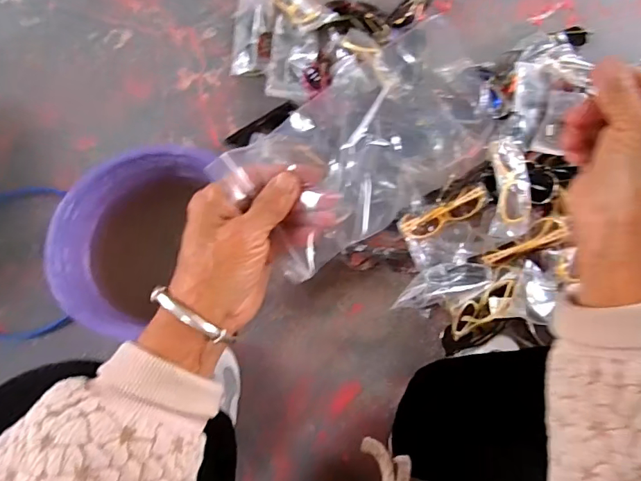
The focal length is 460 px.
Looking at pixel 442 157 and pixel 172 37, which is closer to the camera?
pixel 442 157

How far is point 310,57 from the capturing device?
88.0cm

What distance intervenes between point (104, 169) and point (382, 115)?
463mm

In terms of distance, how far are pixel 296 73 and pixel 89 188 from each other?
412 millimetres

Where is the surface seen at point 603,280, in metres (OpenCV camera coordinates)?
(0.163, 0.023, 0.248)

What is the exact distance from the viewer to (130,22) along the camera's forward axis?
3.127 ft

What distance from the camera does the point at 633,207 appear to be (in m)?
0.229

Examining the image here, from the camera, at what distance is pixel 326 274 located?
76.7 centimetres

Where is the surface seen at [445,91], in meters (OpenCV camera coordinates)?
(0.238, -0.284, 0.831)

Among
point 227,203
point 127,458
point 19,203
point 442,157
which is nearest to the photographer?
point 127,458

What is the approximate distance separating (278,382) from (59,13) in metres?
0.836

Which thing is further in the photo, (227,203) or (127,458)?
(227,203)

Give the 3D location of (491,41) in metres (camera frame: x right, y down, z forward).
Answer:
(0.349, -0.405, 0.872)

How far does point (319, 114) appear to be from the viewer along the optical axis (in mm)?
826

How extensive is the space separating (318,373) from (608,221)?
57.7cm

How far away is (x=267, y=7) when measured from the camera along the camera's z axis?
91.5 centimetres

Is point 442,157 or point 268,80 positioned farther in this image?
point 268,80

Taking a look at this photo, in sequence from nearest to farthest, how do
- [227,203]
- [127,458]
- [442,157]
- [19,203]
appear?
1. [127,458]
2. [227,203]
3. [442,157]
4. [19,203]

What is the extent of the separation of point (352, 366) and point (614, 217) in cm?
56.2

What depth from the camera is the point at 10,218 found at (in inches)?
32.39

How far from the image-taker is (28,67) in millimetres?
907

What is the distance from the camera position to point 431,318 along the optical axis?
75.2cm

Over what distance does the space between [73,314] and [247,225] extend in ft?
1.796
